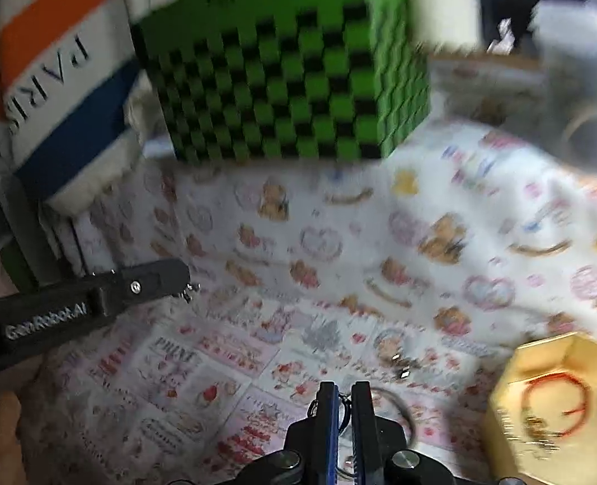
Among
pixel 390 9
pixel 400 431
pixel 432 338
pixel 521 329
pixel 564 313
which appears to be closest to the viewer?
pixel 400 431

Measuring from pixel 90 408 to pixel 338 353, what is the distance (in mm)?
226

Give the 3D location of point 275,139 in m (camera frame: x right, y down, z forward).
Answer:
(-0.016, -0.067, 0.214)

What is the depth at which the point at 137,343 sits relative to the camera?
296 millimetres

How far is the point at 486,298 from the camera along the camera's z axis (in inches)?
8.34

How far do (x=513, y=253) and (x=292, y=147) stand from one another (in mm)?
155

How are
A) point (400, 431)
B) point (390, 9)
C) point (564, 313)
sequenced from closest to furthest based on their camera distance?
point (400, 431)
point (390, 9)
point (564, 313)

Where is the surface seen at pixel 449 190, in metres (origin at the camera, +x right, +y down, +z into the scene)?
(0.089, -0.034, 0.192)

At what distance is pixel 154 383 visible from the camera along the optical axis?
248mm

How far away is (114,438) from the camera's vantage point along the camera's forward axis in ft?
0.68

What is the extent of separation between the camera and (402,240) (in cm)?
22.9

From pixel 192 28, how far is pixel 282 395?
0.26 metres

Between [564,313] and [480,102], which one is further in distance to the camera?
[480,102]

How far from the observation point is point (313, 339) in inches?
10.49

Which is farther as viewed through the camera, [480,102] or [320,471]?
[480,102]

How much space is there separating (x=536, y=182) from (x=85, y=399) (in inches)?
15.12

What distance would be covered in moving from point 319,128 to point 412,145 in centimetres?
6.0

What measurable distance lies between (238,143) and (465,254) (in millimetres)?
170

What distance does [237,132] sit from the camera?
22.5cm

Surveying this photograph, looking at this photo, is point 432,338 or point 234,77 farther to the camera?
point 432,338

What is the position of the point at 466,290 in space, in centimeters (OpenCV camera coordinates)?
(11.7, 3.1, 21.8)

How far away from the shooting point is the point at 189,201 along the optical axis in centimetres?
32.7

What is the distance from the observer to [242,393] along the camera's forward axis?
0.23 meters
